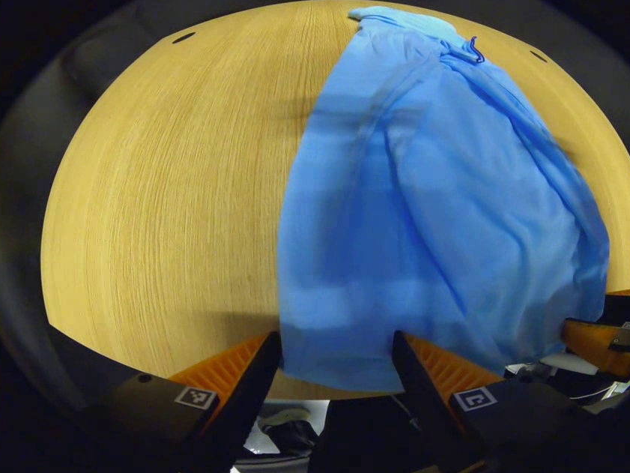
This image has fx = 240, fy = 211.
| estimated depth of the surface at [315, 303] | 5.5 inches. |
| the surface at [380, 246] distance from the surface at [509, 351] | 5.6 inches. |
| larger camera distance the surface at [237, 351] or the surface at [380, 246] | The surface at [380, 246]. |
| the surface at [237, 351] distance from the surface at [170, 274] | 3.5 inches. |
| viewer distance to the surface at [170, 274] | 6.3 inches. |
